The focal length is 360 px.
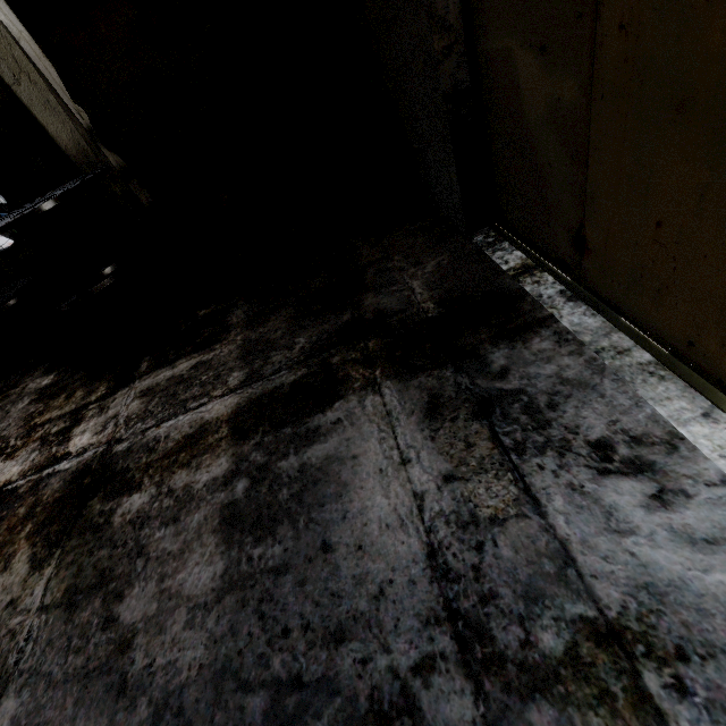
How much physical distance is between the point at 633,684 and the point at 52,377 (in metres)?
6.70

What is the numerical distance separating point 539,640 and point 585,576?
34cm

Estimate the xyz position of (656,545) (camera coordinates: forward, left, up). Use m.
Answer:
(1.58, -1.28, -0.79)

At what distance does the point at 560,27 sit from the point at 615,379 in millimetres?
1963

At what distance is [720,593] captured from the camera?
1.41 metres

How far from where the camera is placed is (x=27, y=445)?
4.09 m

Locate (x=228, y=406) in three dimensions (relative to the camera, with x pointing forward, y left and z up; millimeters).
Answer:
(3295, 1220, -396)

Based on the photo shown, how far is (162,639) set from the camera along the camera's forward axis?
2.06 metres

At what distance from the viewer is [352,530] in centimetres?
210

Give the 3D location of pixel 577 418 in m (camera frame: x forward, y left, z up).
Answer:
(2.09, -1.24, -0.32)

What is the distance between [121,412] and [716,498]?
4717mm

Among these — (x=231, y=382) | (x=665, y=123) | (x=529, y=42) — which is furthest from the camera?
(x=231, y=382)

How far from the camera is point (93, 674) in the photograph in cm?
206

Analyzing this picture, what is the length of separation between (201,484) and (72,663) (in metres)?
1.16

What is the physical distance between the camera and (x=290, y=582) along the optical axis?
6.64 ft

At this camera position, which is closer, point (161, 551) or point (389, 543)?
point (389, 543)

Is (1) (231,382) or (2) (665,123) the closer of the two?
(2) (665,123)

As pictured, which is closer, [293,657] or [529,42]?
[293,657]

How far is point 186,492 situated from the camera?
276 centimetres

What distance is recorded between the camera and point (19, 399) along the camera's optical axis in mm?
5027

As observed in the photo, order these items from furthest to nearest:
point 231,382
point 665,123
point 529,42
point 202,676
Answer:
point 231,382
point 529,42
point 202,676
point 665,123

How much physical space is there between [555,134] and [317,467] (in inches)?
106

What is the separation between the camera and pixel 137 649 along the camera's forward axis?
207 centimetres
